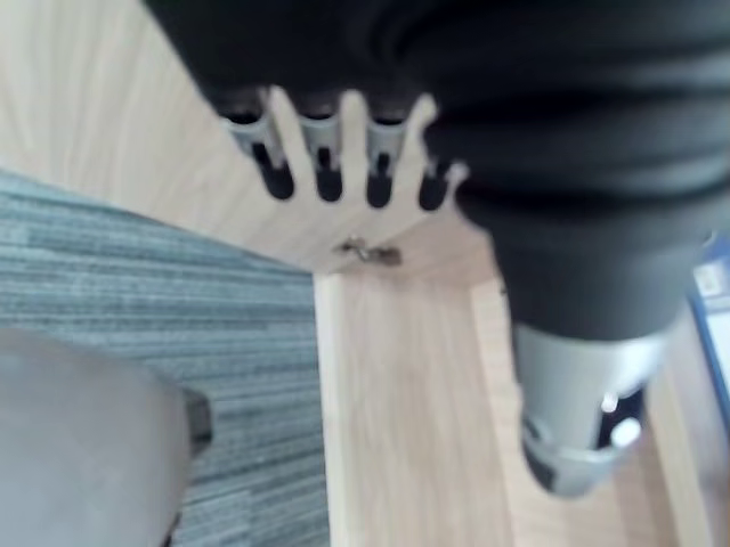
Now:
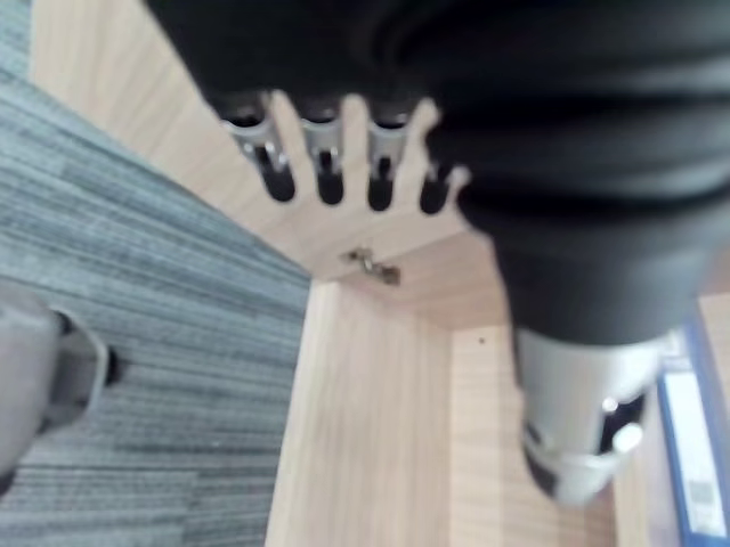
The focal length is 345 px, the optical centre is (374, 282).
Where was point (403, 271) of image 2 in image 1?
[402, 250]
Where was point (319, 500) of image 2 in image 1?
[372, 487]
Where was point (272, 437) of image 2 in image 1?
[312, 438]
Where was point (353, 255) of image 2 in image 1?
[346, 247]
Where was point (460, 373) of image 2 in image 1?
[485, 328]
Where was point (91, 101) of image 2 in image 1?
[27, 162]
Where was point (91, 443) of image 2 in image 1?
hidden
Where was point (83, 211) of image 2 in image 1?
[63, 273]
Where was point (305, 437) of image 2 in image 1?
[343, 432]
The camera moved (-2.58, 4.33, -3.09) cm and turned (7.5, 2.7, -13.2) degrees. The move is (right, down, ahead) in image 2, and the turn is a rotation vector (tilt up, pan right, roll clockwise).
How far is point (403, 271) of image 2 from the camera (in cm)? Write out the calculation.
Match in image 1: (402, 250)
Lens distortion: small
With the camera's turn undone = (402, 250) rotated by (-7.5, -2.7, 13.2) degrees = (387, 300)
Parallax in y = 300 - 271 = 29 px
Pixels from centre = 300 - 282 = 18 px
Depth = (focal length · move down - pixels from centre · move ahead) / parallax = (345 · 4.33 - 18 · (-3.09)) / 29 = (1493.85 - (-55.62)) / 29 = 1549.47 / 29 = 53.4 cm
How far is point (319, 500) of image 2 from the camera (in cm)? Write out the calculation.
Match in image 1: (372, 487)
Lens distortion: small
With the camera's turn undone = (372, 487) rotated by (-7.5, -2.7, 13.2) degrees = (298, 546)
Parallax in y = 546 - 500 = 46 px
Pixels from centre = 546 - 282 = 264 px
Depth = (focal length · move down - pixels from centre · move ahead) / parallax = (345 · 4.33 - 264 · (-3.09)) / 46 = (1493.85 - (-815.76)) / 46 = 2309.61 / 46 = 50.2 cm
